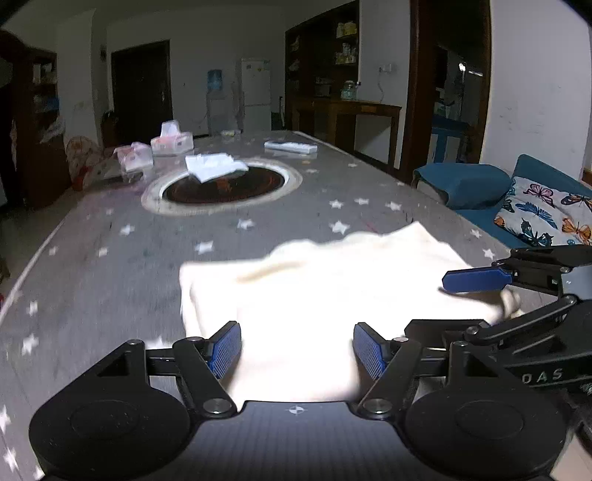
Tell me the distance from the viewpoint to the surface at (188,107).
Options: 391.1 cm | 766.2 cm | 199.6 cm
391.1 cm
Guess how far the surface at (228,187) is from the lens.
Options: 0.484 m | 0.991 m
0.484 m
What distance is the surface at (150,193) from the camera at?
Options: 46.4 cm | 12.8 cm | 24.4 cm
46.4 cm
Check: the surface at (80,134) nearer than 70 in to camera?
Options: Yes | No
No
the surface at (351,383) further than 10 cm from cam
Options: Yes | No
Yes
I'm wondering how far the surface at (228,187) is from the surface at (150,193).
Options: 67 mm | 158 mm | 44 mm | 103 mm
158 mm
